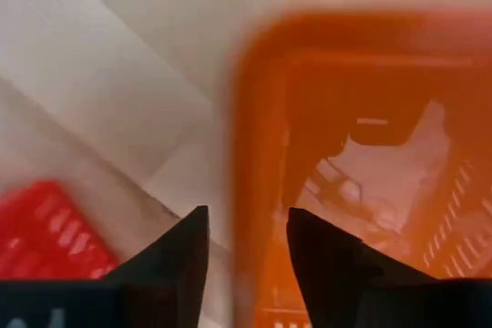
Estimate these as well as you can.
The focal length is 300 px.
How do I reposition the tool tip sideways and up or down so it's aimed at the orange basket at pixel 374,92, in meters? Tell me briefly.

Go 0.036 m to the right and 0.045 m up.

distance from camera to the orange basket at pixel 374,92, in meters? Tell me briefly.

Roughly 0.089 m.

